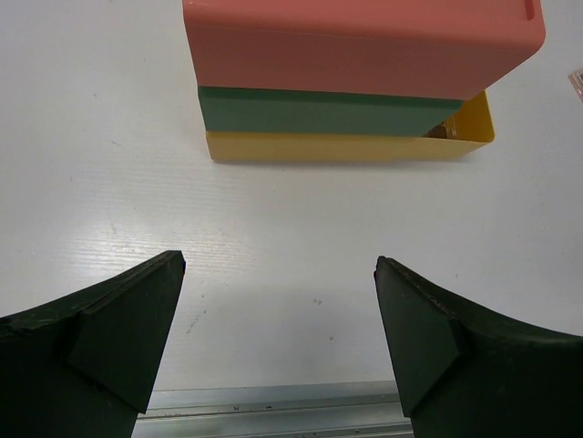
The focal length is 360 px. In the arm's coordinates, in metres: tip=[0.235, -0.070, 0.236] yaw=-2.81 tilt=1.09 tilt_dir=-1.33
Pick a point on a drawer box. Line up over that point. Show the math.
Drawer box: at (444, 49)
Going straight down, the gripper lands at: (247, 281)
Gap right in the image ≈ 0.095 m
Gap up in the image ≈ 0.124 m
Image right, in the arm's axes = (cos(yaw), sin(yaw)) = (cos(-2.81), sin(-2.81)) = (-0.946, -0.326)
Image up, in the arm's axes = (-sin(yaw), cos(yaw)) = (0.326, -0.946)
Move = gap right × image right + gap up × image up = 0.095 × (-0.946, -0.326) + 0.124 × (0.326, -0.946) = (-0.049, -0.148) m
New position = tip + move = (0.235, -0.070) + (-0.049, -0.148) = (0.186, -0.218) m
Distance to move = √((-0.049)² + (-0.148)²) = 0.156 m
Lined up before the move (within 0.02 m)? 0.156 ≥ 0.02, so no
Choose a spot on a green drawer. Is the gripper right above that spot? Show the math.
Green drawer: at (231, 109)
Going straight down, the gripper lands at: (247, 281)
Gap right in the image ≈ -0.023 m
Gap up in the image ≈ 0.117 m
Image right, in the arm's axes = (cos(yaw), sin(yaw)) = (cos(-2.81), sin(-2.81)) = (-0.946, -0.326)
Image up, in the arm's axes = (-sin(yaw), cos(yaw)) = (0.326, -0.946)
Move = gap right × image right + gap up × image up = -0.023 × (-0.946, -0.326) + 0.117 × (0.326, -0.946) = (0.060, -0.103) m
New position = tip + move = (0.235, -0.070) + (0.060, -0.103) = (0.295, -0.173) m
Distance to move = √(0.060² + (-0.103)²) = 0.119 m
Lined up (within 0.02 m)? 0.119 ≥ 0.02, so no
